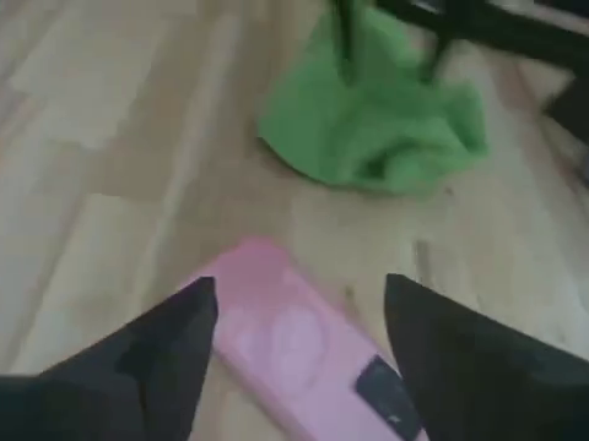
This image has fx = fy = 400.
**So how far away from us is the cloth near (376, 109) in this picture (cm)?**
27.5 centimeters

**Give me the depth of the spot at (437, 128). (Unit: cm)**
27.9 centimeters

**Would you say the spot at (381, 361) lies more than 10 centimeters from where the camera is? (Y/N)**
Y

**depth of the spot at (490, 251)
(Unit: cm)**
31.3 centimeters

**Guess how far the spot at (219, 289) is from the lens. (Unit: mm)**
231 millimeters

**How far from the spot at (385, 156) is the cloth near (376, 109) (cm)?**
3.4 centimeters

